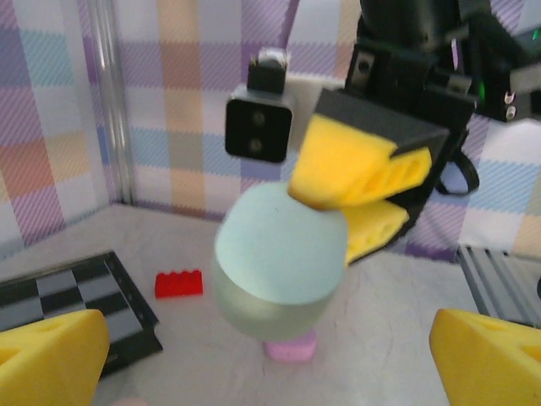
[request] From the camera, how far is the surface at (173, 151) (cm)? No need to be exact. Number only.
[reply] 74
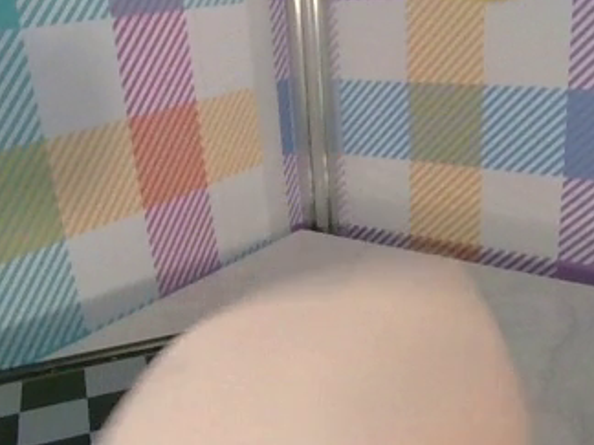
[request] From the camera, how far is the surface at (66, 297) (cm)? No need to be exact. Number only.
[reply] 64
